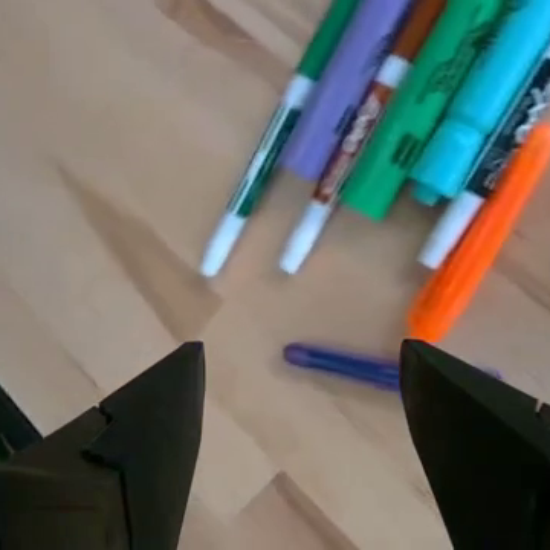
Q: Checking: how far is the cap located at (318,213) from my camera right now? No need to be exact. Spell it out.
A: twenty centimetres
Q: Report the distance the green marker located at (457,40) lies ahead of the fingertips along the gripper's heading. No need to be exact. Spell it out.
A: nine centimetres
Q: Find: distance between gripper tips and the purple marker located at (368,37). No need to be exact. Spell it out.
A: thirteen centimetres
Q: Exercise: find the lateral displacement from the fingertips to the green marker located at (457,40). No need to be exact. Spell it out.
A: right six centimetres
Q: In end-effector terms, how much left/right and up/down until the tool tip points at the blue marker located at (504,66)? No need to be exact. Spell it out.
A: right seven centimetres and up six centimetres
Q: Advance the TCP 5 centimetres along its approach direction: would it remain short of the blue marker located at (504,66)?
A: yes
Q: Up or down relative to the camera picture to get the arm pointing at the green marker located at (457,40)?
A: up
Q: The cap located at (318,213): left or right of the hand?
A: right
